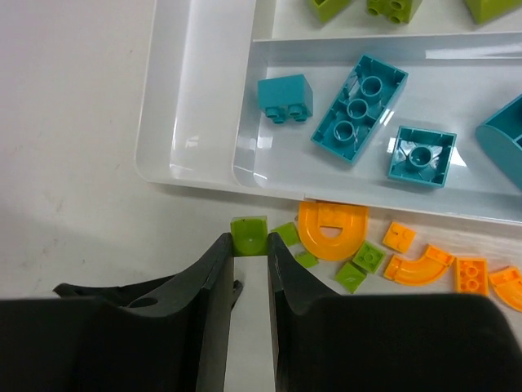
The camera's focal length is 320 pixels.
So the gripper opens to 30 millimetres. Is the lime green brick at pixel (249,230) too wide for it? No
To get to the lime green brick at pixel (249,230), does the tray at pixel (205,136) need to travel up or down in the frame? Down
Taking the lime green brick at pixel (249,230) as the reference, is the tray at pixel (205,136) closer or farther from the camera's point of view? Farther
